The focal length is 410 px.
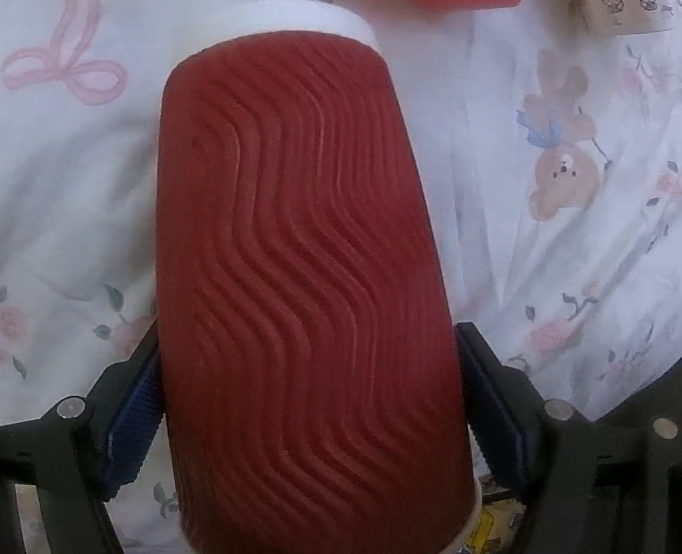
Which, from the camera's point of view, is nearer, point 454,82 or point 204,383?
point 204,383

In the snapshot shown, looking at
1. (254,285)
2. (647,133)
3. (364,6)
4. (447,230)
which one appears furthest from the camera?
(647,133)

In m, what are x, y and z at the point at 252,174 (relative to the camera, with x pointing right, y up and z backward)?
(-0.016, 0.018, -0.070)

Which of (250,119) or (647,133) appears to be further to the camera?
(647,133)

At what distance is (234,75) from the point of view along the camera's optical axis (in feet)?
0.234

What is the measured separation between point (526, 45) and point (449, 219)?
0.087 m

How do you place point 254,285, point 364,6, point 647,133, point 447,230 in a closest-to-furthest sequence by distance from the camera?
point 254,285, point 364,6, point 447,230, point 647,133

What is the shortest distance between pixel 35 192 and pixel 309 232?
10.1 cm

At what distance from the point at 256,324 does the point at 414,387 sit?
0.031 meters

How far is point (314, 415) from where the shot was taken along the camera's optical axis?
66mm

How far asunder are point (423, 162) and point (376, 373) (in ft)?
0.324

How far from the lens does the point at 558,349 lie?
17.5 centimetres

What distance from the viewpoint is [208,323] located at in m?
0.071

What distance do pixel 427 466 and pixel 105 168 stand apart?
0.400 feet

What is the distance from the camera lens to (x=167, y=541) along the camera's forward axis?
141mm

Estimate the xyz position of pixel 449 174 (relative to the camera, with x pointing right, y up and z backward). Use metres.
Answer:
(0.042, 0.038, -0.149)

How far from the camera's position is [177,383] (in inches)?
3.02

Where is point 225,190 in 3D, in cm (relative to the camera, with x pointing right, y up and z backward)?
(-2.1, 1.5, -7.1)

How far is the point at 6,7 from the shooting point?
0.270 ft

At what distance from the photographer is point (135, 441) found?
76 mm

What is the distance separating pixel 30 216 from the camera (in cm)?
10.5

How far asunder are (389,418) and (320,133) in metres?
0.053

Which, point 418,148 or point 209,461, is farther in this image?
point 418,148
